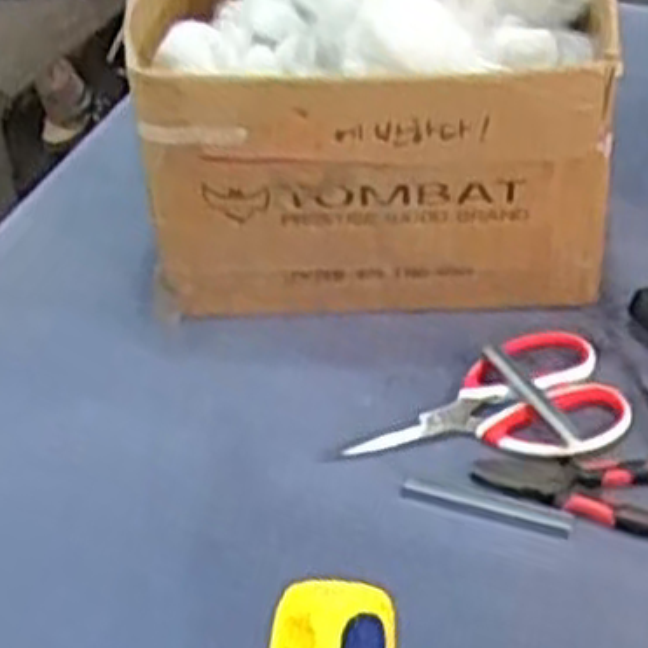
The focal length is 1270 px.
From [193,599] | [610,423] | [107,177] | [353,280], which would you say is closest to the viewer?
[193,599]

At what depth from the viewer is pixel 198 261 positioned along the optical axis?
853 millimetres

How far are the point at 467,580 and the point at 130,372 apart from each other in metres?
0.271

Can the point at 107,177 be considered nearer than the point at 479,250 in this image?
No

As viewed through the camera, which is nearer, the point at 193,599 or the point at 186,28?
the point at 193,599

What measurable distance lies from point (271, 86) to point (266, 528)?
0.257 metres

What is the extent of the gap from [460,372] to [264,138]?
20.5 cm

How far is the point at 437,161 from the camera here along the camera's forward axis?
778 millimetres

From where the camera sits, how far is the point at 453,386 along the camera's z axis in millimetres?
829

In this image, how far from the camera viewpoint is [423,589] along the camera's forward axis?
0.700 m

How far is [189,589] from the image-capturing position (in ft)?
2.314

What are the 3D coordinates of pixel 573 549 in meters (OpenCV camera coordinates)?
(0.141, 0.127, 0.718)

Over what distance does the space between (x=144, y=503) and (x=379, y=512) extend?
5.40 inches

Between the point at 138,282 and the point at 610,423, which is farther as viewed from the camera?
the point at 138,282

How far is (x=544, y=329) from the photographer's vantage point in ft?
2.809

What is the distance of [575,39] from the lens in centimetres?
84.8

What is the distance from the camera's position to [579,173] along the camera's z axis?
0.784 m

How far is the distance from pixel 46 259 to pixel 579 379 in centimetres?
41.0

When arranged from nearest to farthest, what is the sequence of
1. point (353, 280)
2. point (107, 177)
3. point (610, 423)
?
point (610, 423), point (353, 280), point (107, 177)

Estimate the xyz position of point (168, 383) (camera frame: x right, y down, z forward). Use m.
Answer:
(-0.100, 0.038, 0.831)

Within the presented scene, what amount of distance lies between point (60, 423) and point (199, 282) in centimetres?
13.2

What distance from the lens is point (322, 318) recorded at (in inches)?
34.26

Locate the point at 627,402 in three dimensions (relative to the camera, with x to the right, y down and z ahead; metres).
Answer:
(0.190, 0.049, 0.787)
